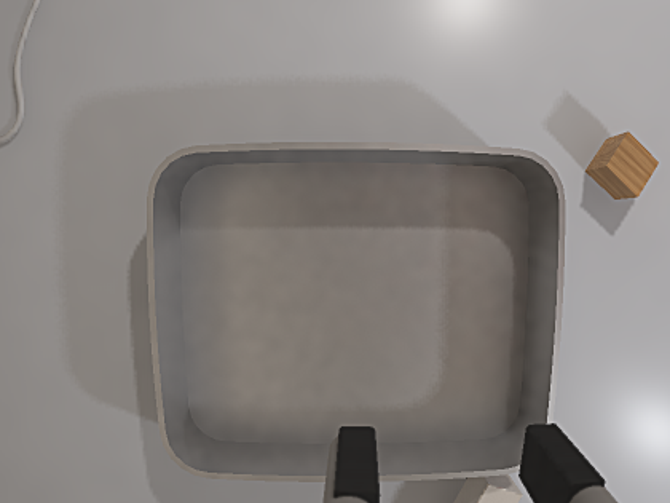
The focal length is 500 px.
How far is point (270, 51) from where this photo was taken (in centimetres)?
28.2

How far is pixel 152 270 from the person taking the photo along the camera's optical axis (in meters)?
0.240

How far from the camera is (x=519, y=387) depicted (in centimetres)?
28.2

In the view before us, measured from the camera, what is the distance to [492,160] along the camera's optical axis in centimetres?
25.6

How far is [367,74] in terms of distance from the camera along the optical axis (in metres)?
0.281

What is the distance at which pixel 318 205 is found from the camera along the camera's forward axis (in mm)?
281

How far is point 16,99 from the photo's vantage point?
285 mm

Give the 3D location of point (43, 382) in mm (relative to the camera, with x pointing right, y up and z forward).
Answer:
(-196, -83, 290)

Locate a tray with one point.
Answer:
[353, 305]

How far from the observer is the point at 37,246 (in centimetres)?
28.8
